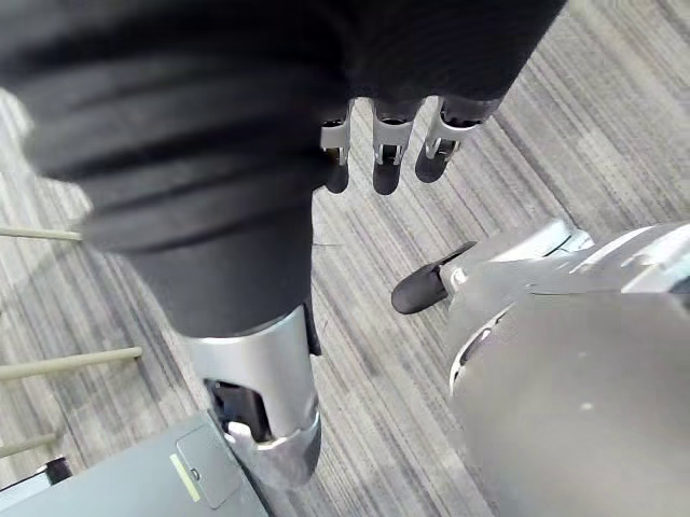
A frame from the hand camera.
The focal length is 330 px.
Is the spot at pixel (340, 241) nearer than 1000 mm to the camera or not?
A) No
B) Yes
B) Yes
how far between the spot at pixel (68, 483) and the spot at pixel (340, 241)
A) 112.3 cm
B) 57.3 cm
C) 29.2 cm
B) 57.3 cm
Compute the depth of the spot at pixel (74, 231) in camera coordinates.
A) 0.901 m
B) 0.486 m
A) 0.901 m
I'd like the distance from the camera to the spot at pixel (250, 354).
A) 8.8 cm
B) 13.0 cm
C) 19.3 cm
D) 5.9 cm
D) 5.9 cm
